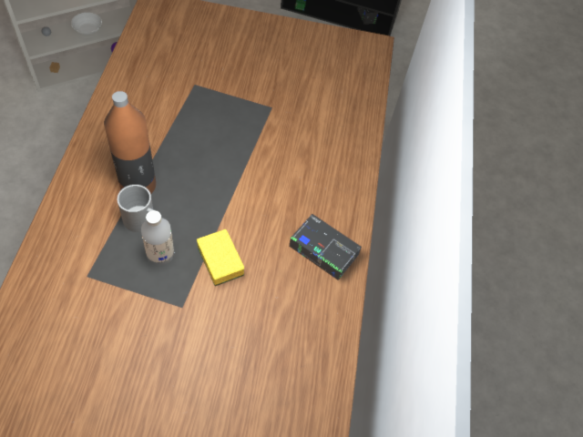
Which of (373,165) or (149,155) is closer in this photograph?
(149,155)

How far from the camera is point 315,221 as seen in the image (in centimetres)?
147.1

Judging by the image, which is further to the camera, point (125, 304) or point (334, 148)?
point (334, 148)

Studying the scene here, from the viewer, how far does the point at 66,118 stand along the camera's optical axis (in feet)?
9.016

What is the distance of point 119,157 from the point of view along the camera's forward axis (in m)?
1.373

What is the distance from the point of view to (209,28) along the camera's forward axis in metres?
1.853

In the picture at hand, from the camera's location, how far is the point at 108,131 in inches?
51.79

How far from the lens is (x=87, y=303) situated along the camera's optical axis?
1.355 metres

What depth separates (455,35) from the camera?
51.86 inches

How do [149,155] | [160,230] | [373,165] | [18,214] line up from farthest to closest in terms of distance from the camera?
1. [18,214]
2. [373,165]
3. [149,155]
4. [160,230]

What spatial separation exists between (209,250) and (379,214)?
31.56 inches

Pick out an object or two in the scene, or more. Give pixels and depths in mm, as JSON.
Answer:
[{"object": "box", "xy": [324, 246], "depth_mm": 1437}, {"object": "mug", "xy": [134, 201], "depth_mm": 1475}, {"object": "sponge", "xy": [220, 258], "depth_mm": 1401}, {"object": "bottle", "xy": [129, 144], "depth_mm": 1334}]

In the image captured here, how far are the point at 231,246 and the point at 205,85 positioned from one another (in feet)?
1.791

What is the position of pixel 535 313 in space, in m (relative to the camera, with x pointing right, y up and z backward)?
(0.967, -0.378, -2.435)

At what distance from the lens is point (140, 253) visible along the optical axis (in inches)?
56.34

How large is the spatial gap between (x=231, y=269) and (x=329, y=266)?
223mm

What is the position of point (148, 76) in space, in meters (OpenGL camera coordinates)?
(-0.398, 0.398, -1.729)

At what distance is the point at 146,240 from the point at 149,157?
0.210 metres
